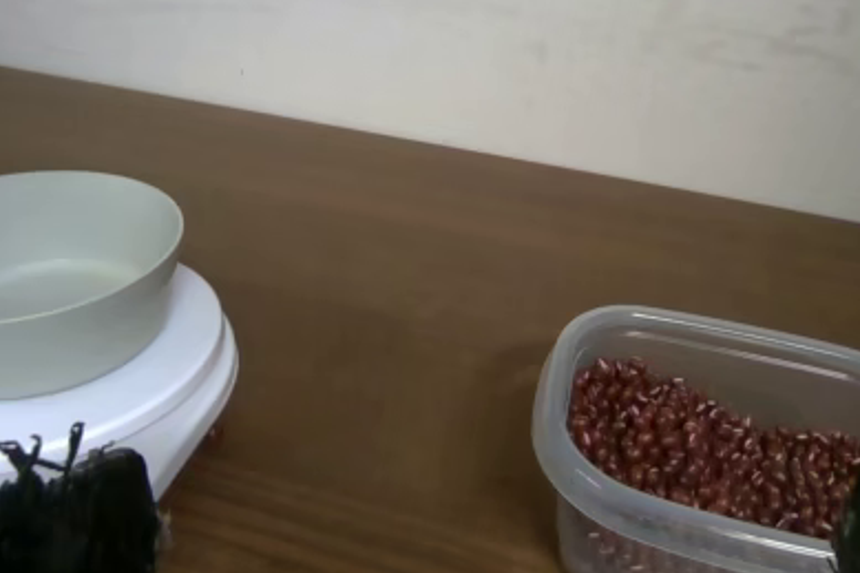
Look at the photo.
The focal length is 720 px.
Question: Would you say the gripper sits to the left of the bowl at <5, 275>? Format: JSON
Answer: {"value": false}

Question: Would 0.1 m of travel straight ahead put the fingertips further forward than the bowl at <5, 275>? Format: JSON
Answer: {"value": false}

